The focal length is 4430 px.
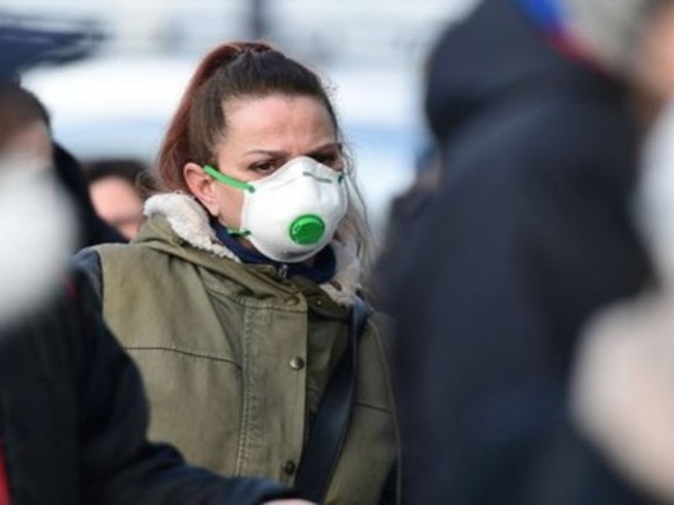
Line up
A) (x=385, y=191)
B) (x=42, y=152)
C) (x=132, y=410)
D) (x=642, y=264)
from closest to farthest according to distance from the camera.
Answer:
(x=642, y=264)
(x=132, y=410)
(x=42, y=152)
(x=385, y=191)

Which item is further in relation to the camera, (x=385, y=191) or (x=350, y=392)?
(x=385, y=191)

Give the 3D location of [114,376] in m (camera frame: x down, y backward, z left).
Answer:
(0.17, -5.89, 0.30)

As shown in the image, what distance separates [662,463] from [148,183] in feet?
21.7

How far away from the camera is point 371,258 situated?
9.59 meters

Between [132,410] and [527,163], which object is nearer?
[527,163]

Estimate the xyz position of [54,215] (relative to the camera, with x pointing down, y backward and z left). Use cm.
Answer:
(-4, -479, 31)

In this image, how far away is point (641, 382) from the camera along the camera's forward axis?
3880mm

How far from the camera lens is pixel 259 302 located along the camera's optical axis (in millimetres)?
9024

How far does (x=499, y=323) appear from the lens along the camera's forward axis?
13.8 feet

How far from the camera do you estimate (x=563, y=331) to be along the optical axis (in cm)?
423

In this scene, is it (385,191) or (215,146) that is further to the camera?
(385,191)

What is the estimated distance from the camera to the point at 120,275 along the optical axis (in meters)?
9.01

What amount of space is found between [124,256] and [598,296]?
4913 millimetres

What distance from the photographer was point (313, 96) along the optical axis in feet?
31.1

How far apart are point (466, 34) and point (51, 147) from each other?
15.1 ft

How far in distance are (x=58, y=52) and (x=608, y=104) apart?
3.10 feet

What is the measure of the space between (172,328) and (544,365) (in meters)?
4.69

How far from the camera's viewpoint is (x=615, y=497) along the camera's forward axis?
3.93 metres

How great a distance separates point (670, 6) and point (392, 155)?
20.5 meters

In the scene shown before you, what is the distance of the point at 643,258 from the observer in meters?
4.20

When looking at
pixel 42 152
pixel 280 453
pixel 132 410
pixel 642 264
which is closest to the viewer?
pixel 642 264

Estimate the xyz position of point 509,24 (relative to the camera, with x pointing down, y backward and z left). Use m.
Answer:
(-0.24, -4.58, -0.18)
